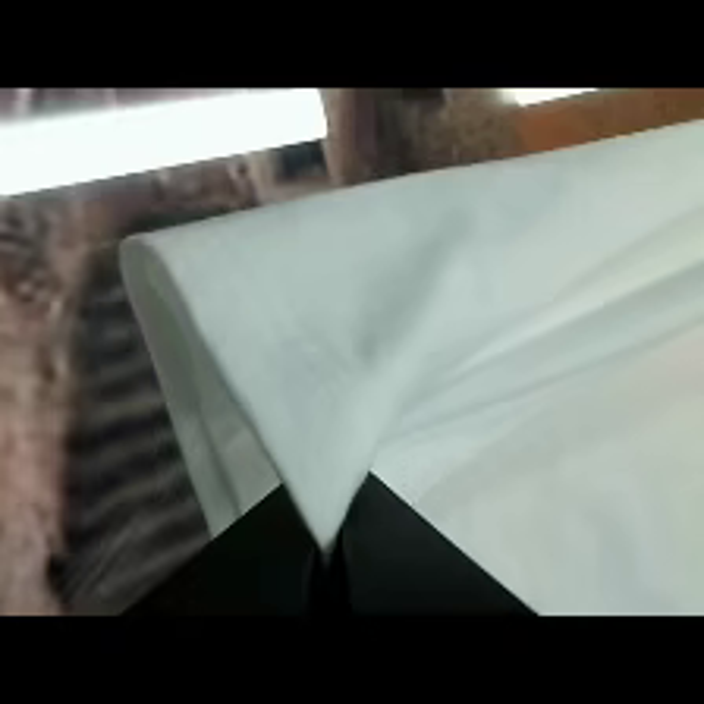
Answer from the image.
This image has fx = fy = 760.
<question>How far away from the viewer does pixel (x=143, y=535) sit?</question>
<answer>179 mm.</answer>
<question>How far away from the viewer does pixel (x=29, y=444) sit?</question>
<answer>166 mm.</answer>
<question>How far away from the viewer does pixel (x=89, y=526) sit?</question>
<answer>173 mm.</answer>
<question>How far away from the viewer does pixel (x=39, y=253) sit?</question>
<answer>163 mm.</answer>
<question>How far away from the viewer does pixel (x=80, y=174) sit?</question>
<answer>166 mm.</answer>
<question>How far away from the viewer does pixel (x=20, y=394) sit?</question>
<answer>164 mm.</answer>
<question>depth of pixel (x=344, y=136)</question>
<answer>203 mm.</answer>
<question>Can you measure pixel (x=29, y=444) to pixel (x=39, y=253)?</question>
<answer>42 mm.</answer>
